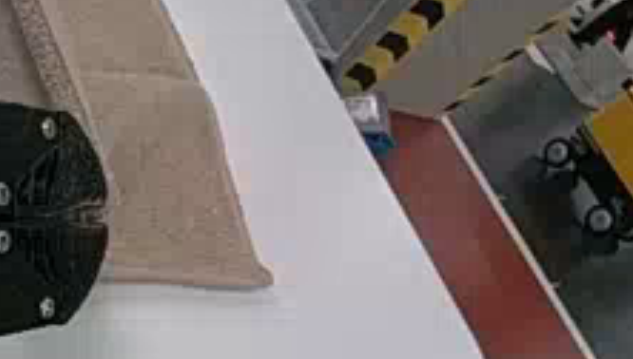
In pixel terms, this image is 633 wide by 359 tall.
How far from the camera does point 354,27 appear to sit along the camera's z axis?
258.5cm

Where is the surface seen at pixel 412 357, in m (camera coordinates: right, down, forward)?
(0.077, 0.145, 0.495)

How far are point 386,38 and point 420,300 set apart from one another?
207.4 centimetres

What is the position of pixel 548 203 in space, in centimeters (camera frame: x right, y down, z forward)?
(143.3, 15.3, 381.1)

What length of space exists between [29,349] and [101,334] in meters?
0.039

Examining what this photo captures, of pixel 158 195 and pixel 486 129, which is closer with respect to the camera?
pixel 158 195

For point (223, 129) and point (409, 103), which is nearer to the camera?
point (223, 129)

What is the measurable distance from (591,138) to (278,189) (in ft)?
12.933

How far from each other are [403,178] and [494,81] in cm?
233.4

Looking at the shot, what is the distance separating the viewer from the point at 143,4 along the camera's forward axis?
533 millimetres

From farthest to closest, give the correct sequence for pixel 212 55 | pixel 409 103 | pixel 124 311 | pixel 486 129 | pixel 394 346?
pixel 486 129
pixel 409 103
pixel 212 55
pixel 394 346
pixel 124 311

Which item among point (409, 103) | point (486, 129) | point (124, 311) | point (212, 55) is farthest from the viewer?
point (486, 129)

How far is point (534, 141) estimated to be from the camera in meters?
4.436

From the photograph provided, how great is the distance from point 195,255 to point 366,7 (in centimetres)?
228.0

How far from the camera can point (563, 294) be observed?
10.112ft

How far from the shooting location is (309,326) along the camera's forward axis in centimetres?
44.2

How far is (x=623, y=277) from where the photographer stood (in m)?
3.939

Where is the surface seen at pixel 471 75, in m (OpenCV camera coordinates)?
(0.733, -0.488, 2.954)

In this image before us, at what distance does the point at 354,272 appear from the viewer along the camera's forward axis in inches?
20.37

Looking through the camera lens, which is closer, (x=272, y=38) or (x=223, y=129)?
(x=223, y=129)

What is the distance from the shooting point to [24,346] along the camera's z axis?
303 mm

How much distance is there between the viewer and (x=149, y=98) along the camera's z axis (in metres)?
0.450

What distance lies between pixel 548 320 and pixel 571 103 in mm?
3853
